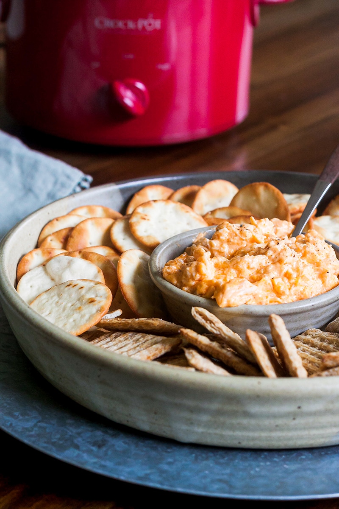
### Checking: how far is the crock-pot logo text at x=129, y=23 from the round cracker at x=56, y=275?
25.0 cm

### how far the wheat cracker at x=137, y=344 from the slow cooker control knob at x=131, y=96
30.3 cm

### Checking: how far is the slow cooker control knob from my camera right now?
76.1 cm

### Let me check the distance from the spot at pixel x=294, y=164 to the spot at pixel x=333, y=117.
14.2 cm

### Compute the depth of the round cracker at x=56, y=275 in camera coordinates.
59.9 cm

